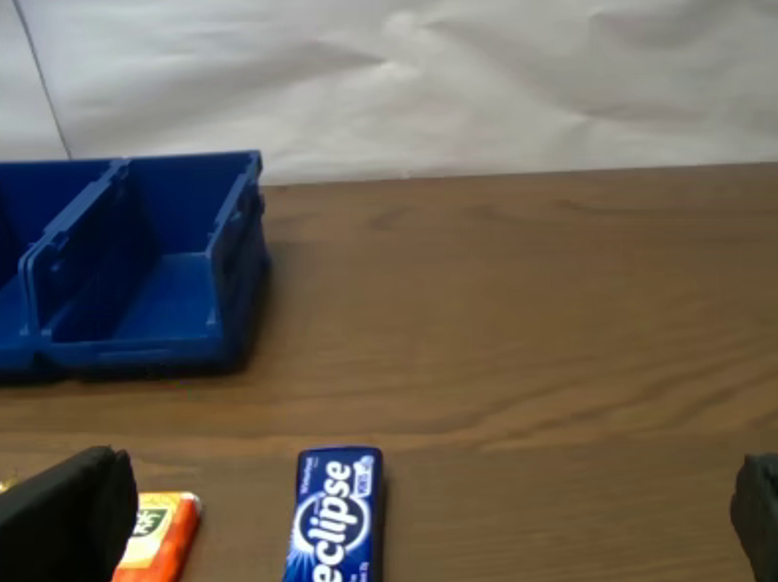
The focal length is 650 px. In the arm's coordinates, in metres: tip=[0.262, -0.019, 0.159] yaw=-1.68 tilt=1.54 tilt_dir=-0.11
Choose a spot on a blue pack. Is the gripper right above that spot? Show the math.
Blue pack: at (330, 525)
Spot straight below the gripper: below the picture
Gap right in the picture ≈ -0.051 m
Gap up in the picture ≈ 0.099 m
Picture right, in the arm's axes = (cos(yaw), sin(yaw)) = (cos(-1.68), sin(-1.68)) = (-0.109, -0.994)
Picture up, in the arm's axes = (-sin(yaw), cos(yaw)) = (0.994, -0.109)
Move = gap right · picture right + gap up · picture up = -0.051 · (-0.109, -0.994) + 0.099 · (0.994, -0.109) = (0.104, 0.040) m
Target = tip + move = (0.262, -0.019) + (0.104, 0.040) = (0.366, 0.021) m
Length of the move = √(0.104² + 0.040²) = 0.111 m
Lined up (within 0.02 m)? 0.111 ≥ 0.02, so no
